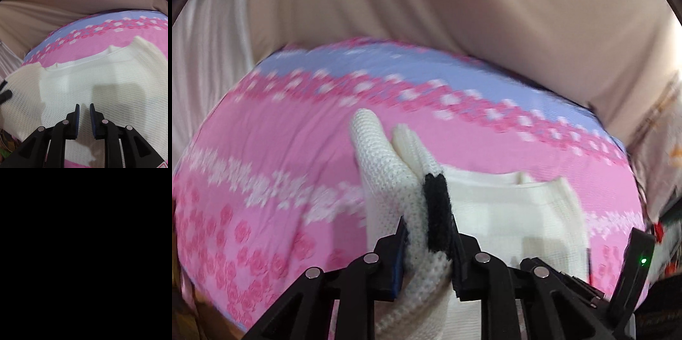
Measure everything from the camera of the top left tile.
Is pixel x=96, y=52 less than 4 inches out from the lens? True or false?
false
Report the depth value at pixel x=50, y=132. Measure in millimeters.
63 millimeters
